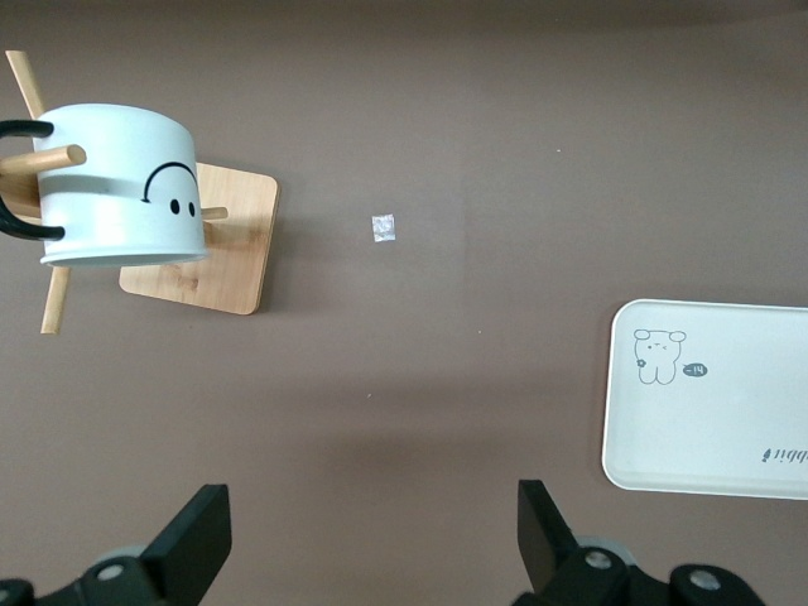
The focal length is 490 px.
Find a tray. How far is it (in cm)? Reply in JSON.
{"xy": [708, 390], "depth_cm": 55.6}
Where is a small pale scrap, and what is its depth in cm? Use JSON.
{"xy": [383, 224], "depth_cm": 55.7}
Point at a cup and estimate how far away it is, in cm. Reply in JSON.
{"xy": [119, 208], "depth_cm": 27.6}
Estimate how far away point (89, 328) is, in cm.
56.9
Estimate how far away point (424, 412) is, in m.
0.566
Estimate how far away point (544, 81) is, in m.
0.545
